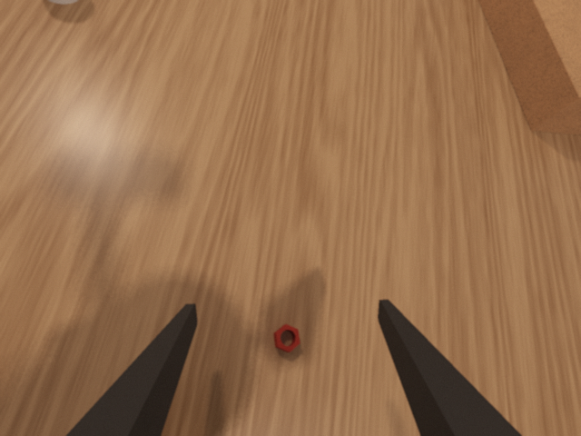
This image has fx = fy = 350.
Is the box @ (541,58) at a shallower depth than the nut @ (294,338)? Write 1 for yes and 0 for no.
0
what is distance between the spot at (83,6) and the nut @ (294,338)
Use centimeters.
26.5
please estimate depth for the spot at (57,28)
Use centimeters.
23.6
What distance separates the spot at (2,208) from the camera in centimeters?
18.7
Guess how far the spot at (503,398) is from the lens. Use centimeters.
22.1
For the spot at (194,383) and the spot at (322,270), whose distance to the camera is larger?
spot at (322,270)
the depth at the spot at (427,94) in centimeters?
30.7
